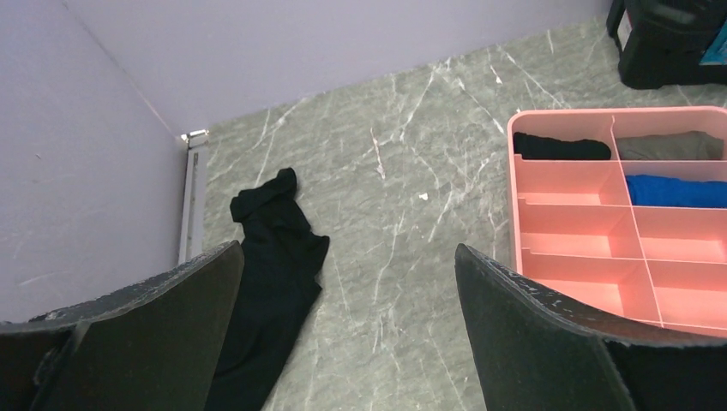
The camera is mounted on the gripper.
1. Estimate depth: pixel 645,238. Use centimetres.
It's about 42.1 centimetres away.
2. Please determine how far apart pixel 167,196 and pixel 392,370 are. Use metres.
They're about 0.438 metres apart.
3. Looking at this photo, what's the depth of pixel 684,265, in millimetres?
Depth: 351 millimetres.
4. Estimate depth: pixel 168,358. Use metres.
About 0.093 metres.
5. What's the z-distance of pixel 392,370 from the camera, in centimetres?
Roughly 39.6 centimetres.
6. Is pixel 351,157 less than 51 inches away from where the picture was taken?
Yep
